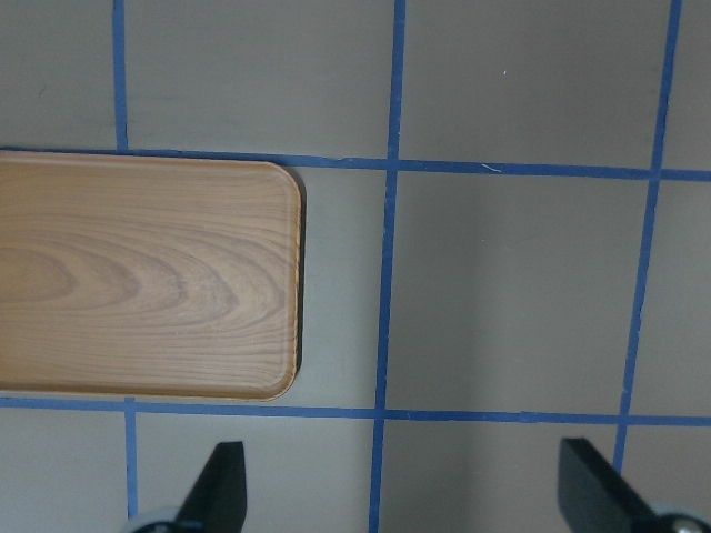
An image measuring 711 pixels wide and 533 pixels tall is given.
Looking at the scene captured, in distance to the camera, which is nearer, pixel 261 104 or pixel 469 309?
pixel 261 104

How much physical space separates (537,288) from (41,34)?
49.9 centimetres

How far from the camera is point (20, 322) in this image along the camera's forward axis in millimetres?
482

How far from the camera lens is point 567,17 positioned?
45.1 cm

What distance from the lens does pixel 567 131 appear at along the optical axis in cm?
46.6

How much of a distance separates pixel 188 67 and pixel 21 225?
210 millimetres

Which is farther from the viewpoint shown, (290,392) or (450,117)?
(290,392)

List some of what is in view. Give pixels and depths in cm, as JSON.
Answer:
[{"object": "tray", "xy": [133, 278], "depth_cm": 47.8}]

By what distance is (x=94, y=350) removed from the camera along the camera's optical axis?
1.601 feet

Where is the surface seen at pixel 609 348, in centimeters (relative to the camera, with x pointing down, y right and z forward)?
(7.7, 24.2, 49.8)

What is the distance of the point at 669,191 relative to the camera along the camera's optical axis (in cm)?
47.6

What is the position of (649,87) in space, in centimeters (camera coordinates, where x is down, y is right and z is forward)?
(-16.3, 26.1, 46.1)

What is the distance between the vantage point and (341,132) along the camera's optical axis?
463 millimetres

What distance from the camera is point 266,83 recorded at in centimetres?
45.6

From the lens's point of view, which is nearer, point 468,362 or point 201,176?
point 201,176

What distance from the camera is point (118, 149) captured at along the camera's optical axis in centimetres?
46.2

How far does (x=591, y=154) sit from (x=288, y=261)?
11.58 inches

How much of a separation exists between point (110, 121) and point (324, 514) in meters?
0.428
